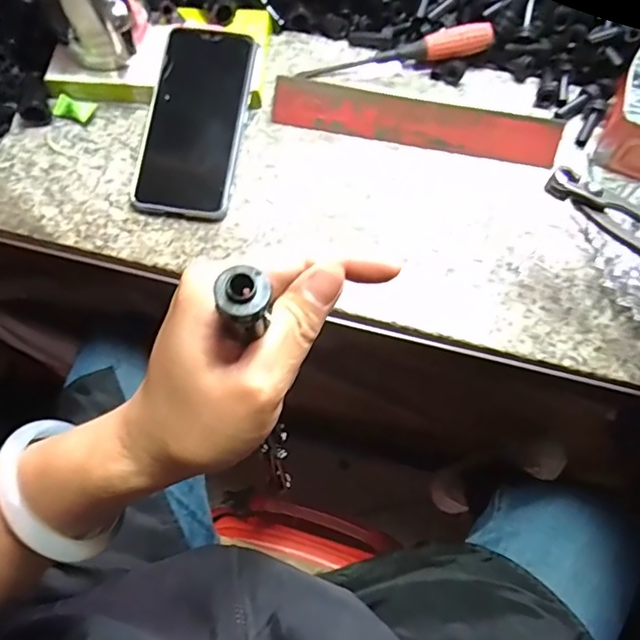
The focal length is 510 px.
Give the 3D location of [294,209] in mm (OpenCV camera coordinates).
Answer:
(-20, -87, 405)

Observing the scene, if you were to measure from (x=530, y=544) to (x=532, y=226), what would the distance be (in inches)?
10.71

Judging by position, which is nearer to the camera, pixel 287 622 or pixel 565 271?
pixel 287 622

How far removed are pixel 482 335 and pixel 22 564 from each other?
0.980 ft

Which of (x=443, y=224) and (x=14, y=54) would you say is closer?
(x=443, y=224)

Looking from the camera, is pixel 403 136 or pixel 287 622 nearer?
pixel 287 622

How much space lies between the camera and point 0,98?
0.443m

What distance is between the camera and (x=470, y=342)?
0.360 m

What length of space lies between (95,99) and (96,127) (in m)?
0.028

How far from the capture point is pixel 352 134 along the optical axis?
426mm

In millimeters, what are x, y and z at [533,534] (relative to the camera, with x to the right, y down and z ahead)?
(188, 189, 452)

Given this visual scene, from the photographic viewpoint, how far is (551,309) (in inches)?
14.55

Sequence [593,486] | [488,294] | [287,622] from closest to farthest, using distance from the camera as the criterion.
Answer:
[287,622] → [488,294] → [593,486]

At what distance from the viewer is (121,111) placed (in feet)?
1.443

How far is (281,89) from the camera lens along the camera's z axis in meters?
0.423

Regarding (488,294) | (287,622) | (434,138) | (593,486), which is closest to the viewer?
(287,622)

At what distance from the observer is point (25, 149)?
42.4 centimetres

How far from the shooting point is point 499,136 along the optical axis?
0.415 m

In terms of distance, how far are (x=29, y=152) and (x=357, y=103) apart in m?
0.272

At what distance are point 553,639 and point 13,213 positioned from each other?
1.788ft

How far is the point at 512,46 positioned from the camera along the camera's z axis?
1.456 feet

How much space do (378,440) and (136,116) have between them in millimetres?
766

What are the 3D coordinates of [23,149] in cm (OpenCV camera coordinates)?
(-24.4, -14.0, 42.3)
